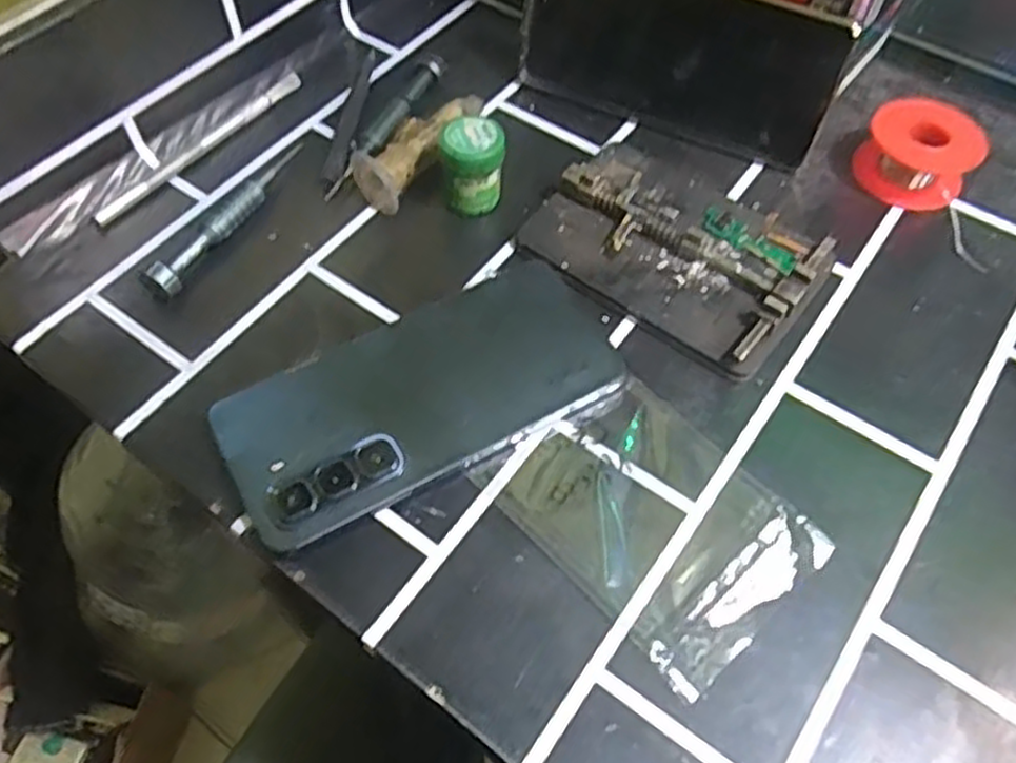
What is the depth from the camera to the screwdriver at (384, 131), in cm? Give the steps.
Edges: (440, 57), (324, 197)
Actual size across the line of sight ≈ 9.8 cm
Size in the image = sqrt((440 - 324)^2 + (197 - 57)^2) = 182 px
Focal length ≈ 790 px
Depth = focal length * actual size / size in the image = 790 * 9.8 / 182 = 42.5 cm
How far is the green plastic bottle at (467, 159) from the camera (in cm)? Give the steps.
Edges: (471, 115), (471, 216)
Actual size across the line of sight ≈ 5.0 cm
Size in the image = 216 - 115 = 101 px
Depth = focal length * actual size / size in the image = 790 * 5.0 / 101 = 39.1 cm
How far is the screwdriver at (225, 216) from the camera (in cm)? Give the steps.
Edges: (302, 143), (152, 293)
Actual size across the line of sight ≈ 10.4 cm
Size in the image = sqrt((302 - 152)^2 + (293 - 143)^2) = 212 px
Depth = focal length * actual size / size in the image = 790 * 10.4 / 212 = 38.8 cm
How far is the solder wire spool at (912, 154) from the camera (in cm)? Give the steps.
Edges: (871, 115), (977, 168)
Actual size across the line of sight ≈ 6.0 cm
Size in the image = sqrt((977 - 871)^2 + (168 - 115)^2) = 119 px
Depth = focal length * actual size / size in the image = 790 * 6.0 / 119 = 39.8 cm
